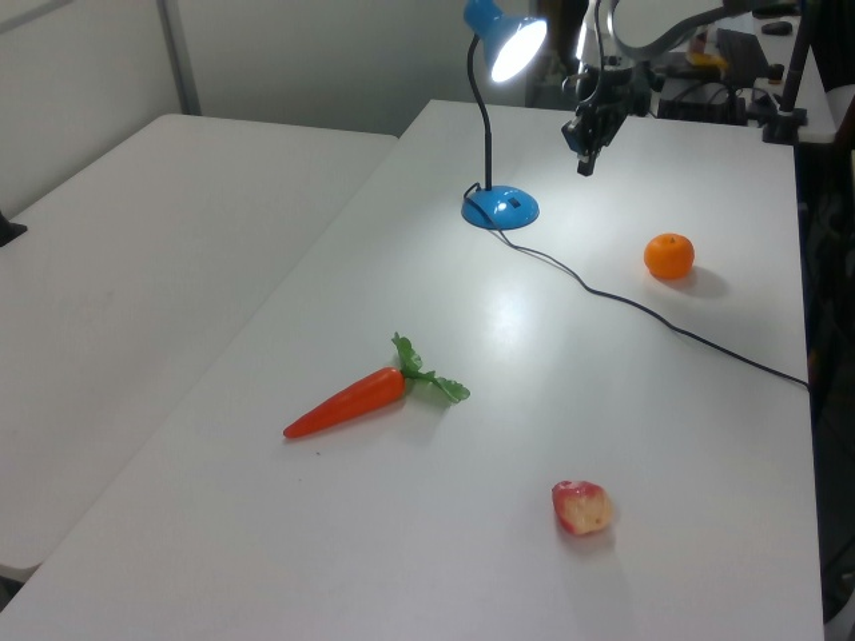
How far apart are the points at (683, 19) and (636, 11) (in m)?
0.056
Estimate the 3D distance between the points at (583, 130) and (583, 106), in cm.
4.1
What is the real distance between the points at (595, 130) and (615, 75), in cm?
8.6
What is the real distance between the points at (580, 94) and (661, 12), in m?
0.229
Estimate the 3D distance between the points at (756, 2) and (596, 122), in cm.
32.0
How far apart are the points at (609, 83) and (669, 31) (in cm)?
18.5
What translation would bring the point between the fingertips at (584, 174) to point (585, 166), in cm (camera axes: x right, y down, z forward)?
-0.2, -0.9, -2.1
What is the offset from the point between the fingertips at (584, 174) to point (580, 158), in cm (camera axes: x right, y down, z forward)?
-1.1, -2.1, -2.4
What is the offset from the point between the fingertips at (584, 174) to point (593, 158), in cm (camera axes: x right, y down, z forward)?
1.0, -2.0, -2.5
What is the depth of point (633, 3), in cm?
98.3
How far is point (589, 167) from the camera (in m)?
1.272
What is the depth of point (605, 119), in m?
1.227
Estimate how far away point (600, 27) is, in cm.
111.4
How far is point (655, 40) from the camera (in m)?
0.992
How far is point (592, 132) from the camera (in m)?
1.225
